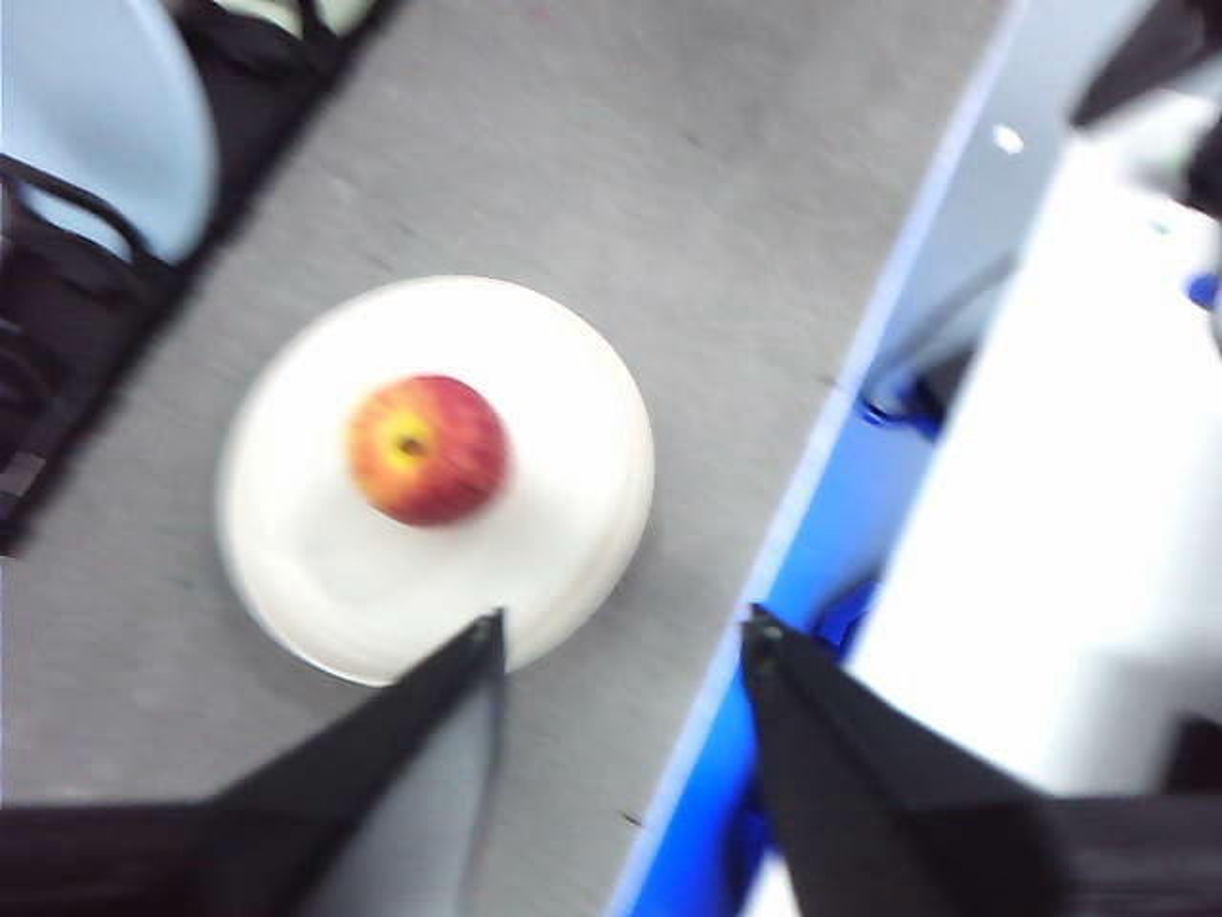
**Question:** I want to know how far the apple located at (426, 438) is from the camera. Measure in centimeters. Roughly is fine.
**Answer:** 36 cm

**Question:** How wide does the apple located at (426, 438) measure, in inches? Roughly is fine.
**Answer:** 3 in

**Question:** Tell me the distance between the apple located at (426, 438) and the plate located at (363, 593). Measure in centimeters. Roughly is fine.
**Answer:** 9 cm

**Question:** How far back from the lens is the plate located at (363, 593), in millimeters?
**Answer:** 406 mm

